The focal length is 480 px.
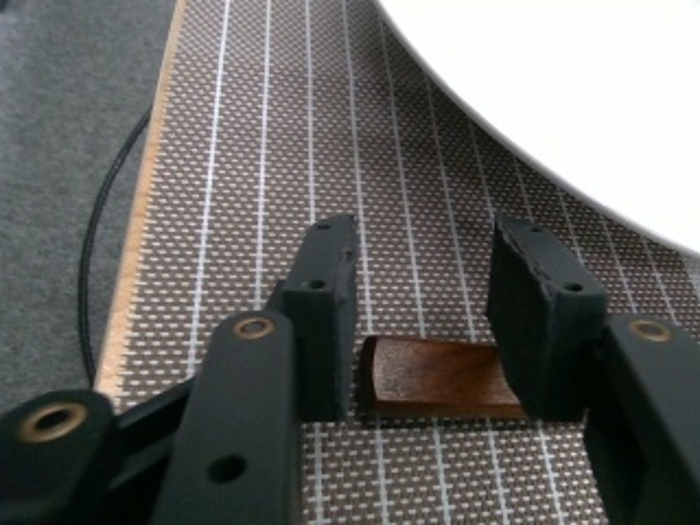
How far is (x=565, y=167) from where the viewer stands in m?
0.094

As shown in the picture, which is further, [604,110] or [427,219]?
[604,110]

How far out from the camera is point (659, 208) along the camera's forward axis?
3.72 inches

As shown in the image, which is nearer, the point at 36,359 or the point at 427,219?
the point at 427,219

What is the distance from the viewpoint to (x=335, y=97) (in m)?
0.142

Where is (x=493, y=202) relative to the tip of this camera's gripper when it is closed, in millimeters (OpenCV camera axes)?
(21, -19, 24)

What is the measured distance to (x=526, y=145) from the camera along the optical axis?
9.4 cm

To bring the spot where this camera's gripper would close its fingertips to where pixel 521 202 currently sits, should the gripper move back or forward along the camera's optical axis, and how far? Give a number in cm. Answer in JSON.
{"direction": "forward", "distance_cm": 2.7}

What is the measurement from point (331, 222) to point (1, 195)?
0.848m

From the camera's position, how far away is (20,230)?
0.743 meters

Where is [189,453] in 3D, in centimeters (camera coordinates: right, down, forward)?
(-1.7, 2.0, 5.2)

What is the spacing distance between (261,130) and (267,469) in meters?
0.101

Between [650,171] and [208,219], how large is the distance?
133 millimetres

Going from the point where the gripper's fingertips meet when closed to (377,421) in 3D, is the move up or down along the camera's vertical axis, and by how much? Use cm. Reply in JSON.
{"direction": "down", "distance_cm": 3.1}

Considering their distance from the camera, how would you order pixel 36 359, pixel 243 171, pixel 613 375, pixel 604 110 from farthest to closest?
pixel 36 359
pixel 604 110
pixel 243 171
pixel 613 375

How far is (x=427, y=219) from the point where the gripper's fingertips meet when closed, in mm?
22

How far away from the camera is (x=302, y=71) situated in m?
0.145

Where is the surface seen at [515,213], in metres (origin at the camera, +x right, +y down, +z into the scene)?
(0.048, -0.014, 0.134)

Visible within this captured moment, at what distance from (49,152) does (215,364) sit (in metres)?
0.904

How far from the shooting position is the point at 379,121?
141 millimetres

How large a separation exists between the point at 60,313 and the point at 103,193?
0.210 meters

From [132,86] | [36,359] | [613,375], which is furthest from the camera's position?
[132,86]

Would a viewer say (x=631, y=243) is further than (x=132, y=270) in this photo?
Yes

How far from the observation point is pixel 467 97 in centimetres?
9.8

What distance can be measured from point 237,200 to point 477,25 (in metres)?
0.103

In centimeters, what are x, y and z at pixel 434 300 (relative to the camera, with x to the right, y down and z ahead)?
(2.1, 0.9, 11.6)

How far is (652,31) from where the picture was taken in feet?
0.603
